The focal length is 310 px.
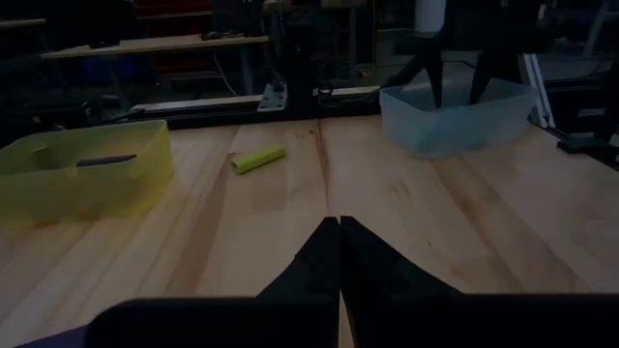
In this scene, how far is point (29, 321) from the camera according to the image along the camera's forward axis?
0.237 metres

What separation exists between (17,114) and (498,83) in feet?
8.587

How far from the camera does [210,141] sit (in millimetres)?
511

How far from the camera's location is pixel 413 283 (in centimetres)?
6.1

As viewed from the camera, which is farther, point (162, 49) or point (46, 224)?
point (162, 49)

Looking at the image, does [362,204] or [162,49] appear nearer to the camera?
[362,204]

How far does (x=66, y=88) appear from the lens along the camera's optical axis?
10.074 ft

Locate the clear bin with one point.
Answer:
(455, 114)

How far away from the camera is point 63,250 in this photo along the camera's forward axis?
0.304 meters

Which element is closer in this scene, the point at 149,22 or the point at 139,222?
the point at 139,222

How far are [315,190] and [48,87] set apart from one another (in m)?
3.641

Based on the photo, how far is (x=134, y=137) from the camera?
421 mm

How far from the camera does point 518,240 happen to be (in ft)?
0.895

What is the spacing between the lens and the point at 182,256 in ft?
0.937

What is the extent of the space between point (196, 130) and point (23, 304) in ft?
1.186

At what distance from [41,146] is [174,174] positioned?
0.172 metres

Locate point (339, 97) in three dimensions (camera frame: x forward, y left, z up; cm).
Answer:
(58.7, -5.3, 15.0)

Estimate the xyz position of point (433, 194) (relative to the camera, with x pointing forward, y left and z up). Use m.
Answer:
(0.341, -0.133, -0.019)
